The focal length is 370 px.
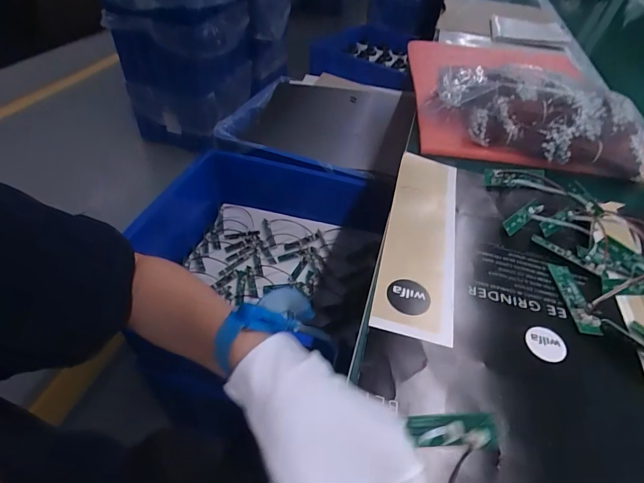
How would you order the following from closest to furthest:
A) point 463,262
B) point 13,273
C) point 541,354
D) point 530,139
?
point 13,273
point 541,354
point 463,262
point 530,139

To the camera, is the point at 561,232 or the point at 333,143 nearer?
the point at 561,232

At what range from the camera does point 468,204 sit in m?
0.486

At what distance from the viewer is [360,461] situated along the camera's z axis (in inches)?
6.79

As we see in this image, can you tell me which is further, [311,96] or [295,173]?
[311,96]

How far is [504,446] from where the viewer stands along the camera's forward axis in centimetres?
27.1

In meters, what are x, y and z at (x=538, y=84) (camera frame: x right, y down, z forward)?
(0.331, -0.240, 0.568)

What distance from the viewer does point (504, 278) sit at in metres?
0.390

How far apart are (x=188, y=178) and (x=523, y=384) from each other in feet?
2.736

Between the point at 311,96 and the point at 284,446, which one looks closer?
the point at 284,446

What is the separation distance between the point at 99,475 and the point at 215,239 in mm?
595

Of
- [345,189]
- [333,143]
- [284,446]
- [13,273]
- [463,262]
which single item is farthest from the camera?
[333,143]

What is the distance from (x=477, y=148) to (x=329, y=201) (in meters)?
0.372

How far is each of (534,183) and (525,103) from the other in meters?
0.139

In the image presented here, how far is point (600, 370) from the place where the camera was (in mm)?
324

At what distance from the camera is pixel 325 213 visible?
0.888 metres

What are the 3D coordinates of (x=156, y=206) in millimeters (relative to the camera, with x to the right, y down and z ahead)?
(-415, -88, 934)

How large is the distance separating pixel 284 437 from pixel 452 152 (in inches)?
19.43

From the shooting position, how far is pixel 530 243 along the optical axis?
43.2cm

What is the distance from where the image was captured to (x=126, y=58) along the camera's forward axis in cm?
176.4

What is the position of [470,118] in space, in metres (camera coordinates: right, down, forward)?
(0.225, -0.186, 0.563)

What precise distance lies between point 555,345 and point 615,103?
1.404 feet

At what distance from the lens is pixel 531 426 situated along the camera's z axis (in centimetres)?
28.7
